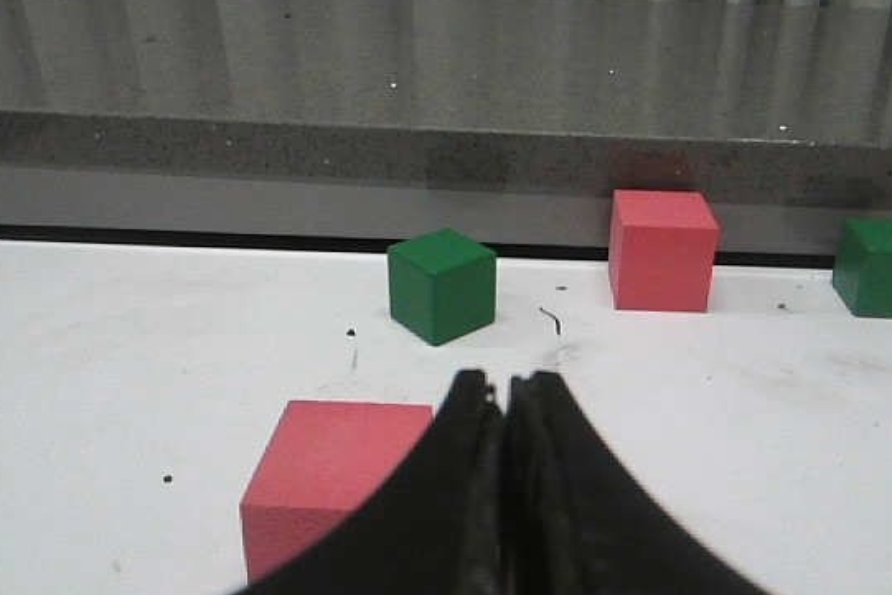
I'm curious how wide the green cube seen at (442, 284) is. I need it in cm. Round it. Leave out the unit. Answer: 6
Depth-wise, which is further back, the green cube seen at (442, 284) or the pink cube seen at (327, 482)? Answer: green cube
